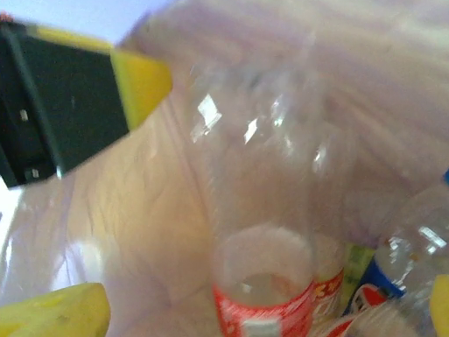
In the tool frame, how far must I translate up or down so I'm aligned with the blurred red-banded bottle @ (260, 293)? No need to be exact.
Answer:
Move 3 in down.
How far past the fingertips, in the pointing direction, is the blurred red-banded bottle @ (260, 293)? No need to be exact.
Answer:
Estimated 3 in.
